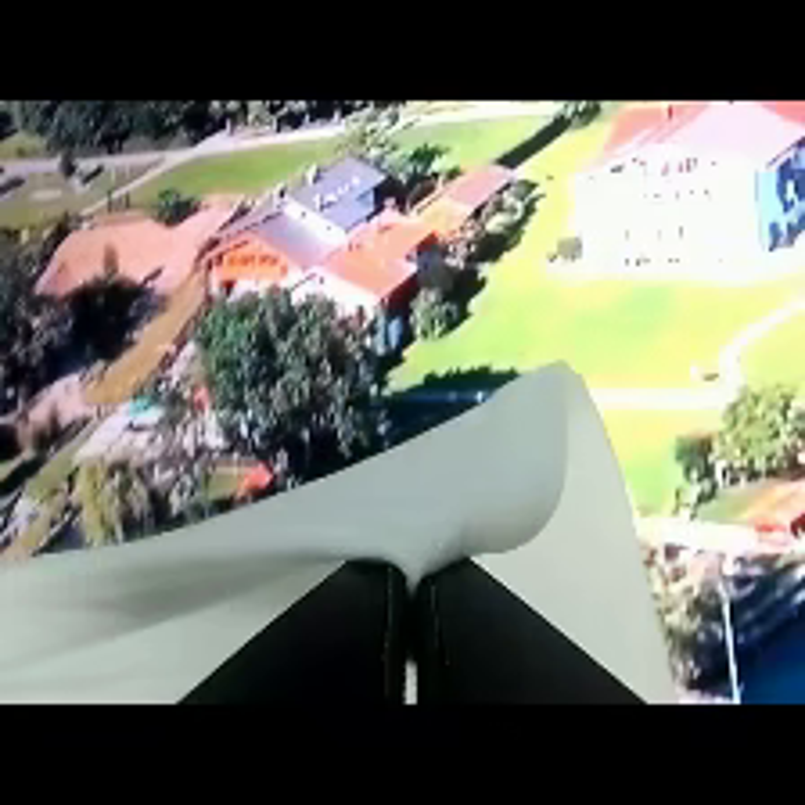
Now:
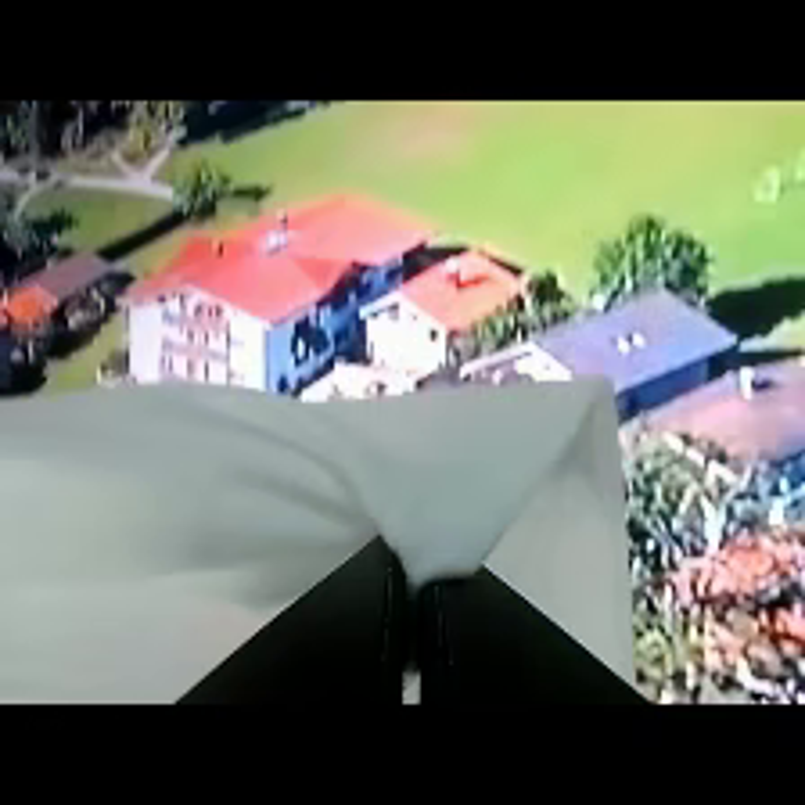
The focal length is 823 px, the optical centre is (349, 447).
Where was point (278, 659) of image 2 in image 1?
on the gripper
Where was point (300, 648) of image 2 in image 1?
on the gripper
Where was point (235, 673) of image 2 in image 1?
on the gripper
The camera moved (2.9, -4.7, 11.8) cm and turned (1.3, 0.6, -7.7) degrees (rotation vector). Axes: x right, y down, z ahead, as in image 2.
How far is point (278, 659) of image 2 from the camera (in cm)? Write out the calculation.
Match in image 1: it moves with the camera, so can't triangulate
Estimated depth ≈ 11.2 cm
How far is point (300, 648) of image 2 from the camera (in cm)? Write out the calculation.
Match in image 1: it moves with the camera, so can't triangulate
Estimated depth ≈ 11.6 cm
